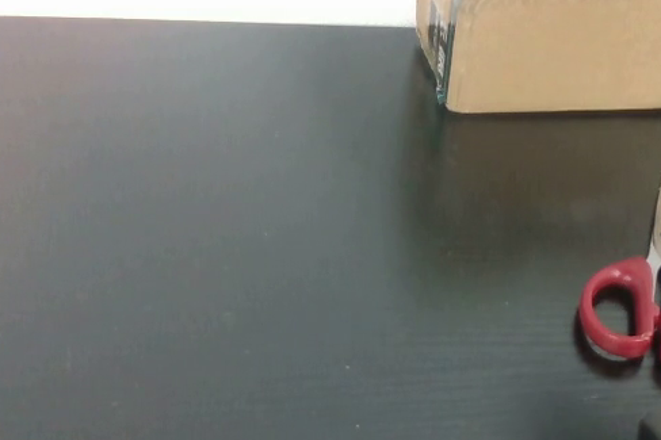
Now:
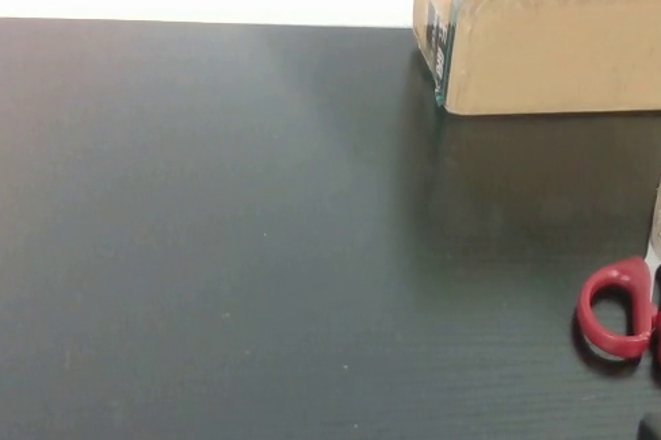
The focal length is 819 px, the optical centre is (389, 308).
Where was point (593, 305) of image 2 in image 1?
[596, 305]
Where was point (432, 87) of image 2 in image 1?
[434, 86]
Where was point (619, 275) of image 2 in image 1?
[621, 275]
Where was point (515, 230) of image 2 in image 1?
[517, 230]
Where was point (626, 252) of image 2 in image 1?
[628, 252]
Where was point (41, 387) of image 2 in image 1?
[42, 388]
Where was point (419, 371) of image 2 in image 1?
[420, 371]
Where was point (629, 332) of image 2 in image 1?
[631, 332]
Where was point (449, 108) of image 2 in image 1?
[449, 107]
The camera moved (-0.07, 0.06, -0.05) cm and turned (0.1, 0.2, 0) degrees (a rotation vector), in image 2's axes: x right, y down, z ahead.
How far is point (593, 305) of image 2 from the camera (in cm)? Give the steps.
Same point in image 1: (596, 305)
Lens distortion: small
With the camera's turn undone = (596, 305) rotated by (-0.1, -0.2, 0) degrees = (593, 306)
Disparity in y = 306 - 305 = 1 px, too small to triangulate
Depth by eye: about 35.2 cm
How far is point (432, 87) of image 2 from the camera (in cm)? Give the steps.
Same point in image 1: (434, 86)
Lens distortion: small
With the camera's turn undone = (434, 86) rotated by (-0.1, -0.2, 0) degrees = (431, 88)
Disparity in x = 431 - 432 = -1 px, too small to triangulate
Depth by eye: about 50.1 cm
